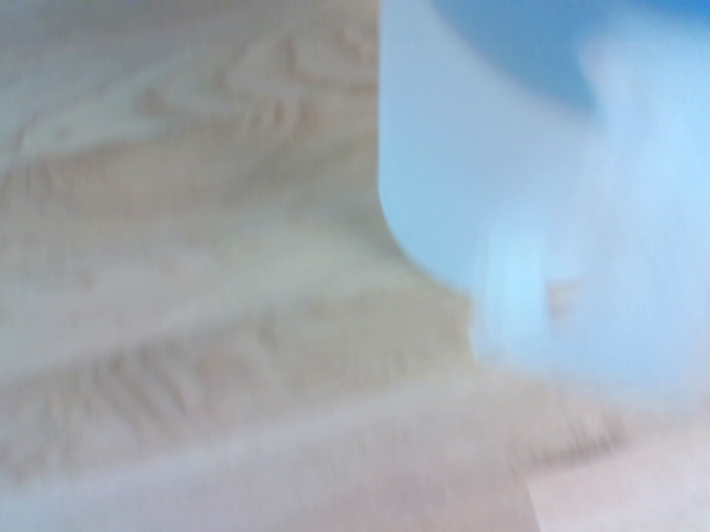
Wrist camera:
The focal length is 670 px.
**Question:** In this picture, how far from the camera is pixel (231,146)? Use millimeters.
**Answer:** approx. 346mm

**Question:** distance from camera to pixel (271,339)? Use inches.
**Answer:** approx. 12.8in

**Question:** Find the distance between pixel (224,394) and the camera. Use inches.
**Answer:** approx. 12.6in

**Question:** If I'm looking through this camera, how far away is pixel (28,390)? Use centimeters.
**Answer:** approx. 31.8cm

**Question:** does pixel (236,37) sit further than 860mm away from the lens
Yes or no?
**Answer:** no

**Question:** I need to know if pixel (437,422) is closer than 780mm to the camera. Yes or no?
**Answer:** yes

